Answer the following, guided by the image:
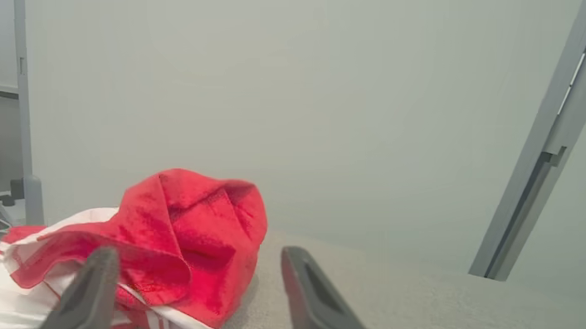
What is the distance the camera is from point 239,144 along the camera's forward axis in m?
0.79

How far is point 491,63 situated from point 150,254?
661 mm

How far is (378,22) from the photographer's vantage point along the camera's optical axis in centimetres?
72.5

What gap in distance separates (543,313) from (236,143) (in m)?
0.53

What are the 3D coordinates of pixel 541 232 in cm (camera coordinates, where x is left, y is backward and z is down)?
(-42.4, -79.4, 12.1)

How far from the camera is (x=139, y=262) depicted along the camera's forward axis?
246 millimetres

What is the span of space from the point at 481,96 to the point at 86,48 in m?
0.70

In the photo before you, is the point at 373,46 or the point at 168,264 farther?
the point at 373,46

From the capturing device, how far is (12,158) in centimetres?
155.7

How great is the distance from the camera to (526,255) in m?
0.81

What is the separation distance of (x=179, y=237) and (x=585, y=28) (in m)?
0.71

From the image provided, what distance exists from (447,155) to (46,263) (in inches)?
26.73

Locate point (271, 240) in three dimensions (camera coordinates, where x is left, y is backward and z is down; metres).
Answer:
(0.024, -0.486, 0.091)

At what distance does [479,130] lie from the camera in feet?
2.49

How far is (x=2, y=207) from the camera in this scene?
3.574 feet

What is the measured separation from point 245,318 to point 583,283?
0.74 metres

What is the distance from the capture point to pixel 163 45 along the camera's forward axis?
749 mm

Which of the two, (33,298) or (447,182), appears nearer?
(33,298)

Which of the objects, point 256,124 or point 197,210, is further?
point 256,124

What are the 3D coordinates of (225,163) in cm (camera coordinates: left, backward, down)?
(13.0, -79.8, -0.1)

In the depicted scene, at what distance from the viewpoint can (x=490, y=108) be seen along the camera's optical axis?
0.75 metres
